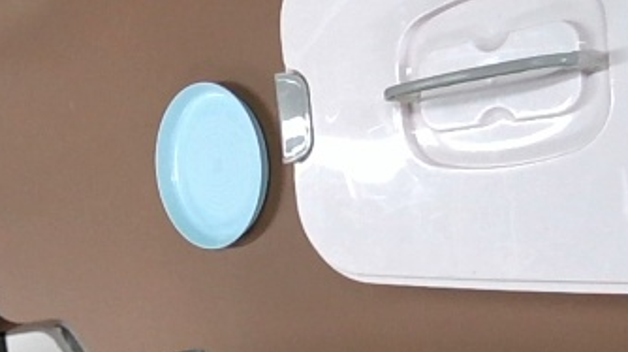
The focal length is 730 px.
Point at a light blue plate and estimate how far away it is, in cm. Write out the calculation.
Position in the image: (211, 157)
Edges: (212, 83), (212, 247)
Size in the image = 247 − 83 = 164 px
Physical size ≈ 17.9 cm
Depth = focal length × physical size / size in the image = 730 × 17.9 / 164 = 79.7 cm
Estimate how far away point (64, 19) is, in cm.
102.6
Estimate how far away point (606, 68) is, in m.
0.361
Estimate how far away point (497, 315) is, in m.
0.586
